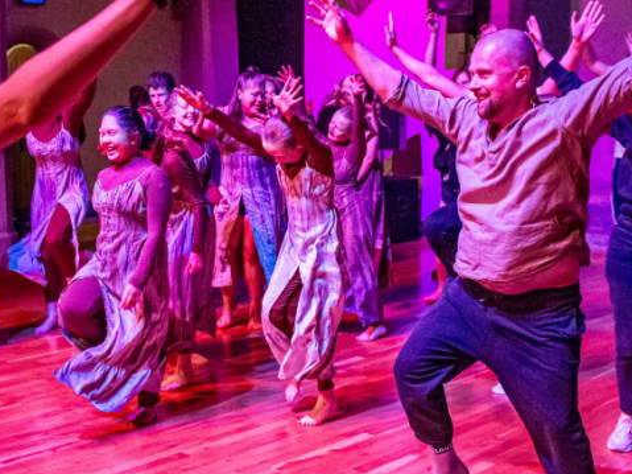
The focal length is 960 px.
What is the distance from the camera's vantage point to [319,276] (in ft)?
14.7

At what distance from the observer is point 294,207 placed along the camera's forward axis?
15.0 feet

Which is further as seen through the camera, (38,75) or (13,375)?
(13,375)

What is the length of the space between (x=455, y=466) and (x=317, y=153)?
1.67 m

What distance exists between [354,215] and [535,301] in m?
3.36

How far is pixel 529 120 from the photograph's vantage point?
2909mm

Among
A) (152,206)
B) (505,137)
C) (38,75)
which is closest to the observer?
(38,75)

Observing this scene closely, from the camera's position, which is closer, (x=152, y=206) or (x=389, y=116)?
(x=152, y=206)

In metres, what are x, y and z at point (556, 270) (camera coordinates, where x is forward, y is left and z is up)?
(2.94, -0.73, -0.10)

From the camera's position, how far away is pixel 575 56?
3.70m

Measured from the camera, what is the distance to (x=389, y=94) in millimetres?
3149

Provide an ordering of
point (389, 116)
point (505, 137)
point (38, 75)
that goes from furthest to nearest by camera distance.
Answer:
point (389, 116)
point (505, 137)
point (38, 75)

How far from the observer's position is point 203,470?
3913mm

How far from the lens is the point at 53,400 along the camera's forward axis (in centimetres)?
489

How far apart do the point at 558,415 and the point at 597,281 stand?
523 cm

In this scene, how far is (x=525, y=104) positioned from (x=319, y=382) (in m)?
1.99

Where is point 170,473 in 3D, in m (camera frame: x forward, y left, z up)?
(3.89, 0.58, -0.94)

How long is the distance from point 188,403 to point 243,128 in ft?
4.58

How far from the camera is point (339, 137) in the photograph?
608 cm

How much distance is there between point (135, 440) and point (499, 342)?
1.97 m

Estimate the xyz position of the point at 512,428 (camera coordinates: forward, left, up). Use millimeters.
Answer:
(4404, -892, -866)

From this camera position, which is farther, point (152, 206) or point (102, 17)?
point (152, 206)

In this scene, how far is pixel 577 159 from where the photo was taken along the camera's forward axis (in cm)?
290
